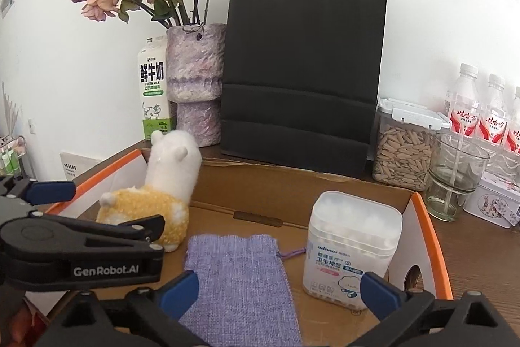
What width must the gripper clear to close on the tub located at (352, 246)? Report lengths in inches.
2.4 in

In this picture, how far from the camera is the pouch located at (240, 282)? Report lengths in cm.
22.2 cm

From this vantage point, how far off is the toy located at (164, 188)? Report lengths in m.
0.231 m

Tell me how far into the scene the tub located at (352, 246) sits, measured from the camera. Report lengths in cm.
17.8 cm

